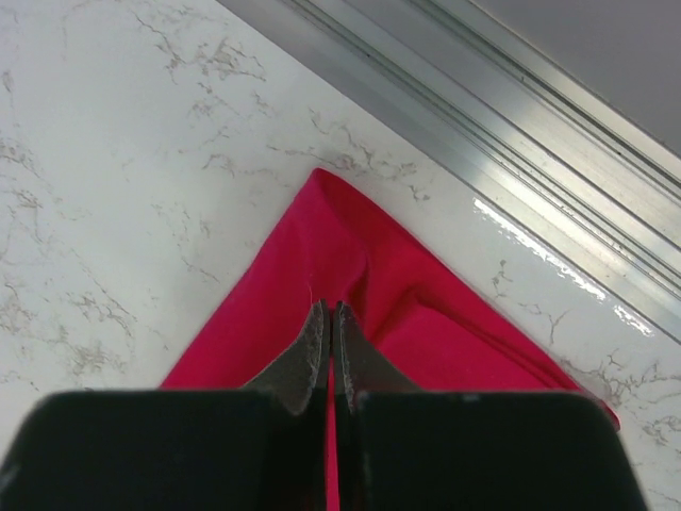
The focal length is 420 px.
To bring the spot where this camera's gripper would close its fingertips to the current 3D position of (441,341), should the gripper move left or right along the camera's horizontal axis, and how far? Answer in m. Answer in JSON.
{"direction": "right", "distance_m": 0.057}

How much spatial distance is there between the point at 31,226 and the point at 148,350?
117 millimetres

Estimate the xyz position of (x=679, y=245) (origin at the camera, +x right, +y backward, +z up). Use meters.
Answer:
(0.160, -0.193, 0.005)

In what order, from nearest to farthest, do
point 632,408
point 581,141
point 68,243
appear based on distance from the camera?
point 581,141, point 632,408, point 68,243

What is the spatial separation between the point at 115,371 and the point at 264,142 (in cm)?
20.0

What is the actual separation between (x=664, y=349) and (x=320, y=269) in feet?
0.576

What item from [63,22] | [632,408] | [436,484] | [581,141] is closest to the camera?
[436,484]

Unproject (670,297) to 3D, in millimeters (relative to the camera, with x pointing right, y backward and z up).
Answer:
(161, -199, -20)

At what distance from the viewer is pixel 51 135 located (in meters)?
0.260

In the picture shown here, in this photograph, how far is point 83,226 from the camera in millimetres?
271

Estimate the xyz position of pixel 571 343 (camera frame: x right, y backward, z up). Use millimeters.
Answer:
(121, -213, -45)

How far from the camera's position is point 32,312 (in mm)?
302

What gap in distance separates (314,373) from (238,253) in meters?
0.172

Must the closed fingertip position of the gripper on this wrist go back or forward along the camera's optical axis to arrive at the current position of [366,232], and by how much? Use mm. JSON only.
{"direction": "forward", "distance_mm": 68}

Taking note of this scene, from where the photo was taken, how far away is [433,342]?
0.222 m

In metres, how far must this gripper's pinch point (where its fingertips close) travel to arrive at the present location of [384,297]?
0.078

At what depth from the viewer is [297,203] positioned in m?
0.225

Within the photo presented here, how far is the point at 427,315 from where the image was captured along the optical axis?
0.218 m

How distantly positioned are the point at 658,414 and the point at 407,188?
174mm

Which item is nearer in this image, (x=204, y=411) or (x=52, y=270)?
(x=204, y=411)

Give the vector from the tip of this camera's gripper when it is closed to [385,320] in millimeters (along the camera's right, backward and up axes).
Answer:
(27, -76, -14)

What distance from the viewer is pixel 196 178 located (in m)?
0.242

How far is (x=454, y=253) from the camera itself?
0.711 feet

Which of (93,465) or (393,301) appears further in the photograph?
(393,301)

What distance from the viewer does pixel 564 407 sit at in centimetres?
3.3

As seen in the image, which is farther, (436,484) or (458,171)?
(458,171)
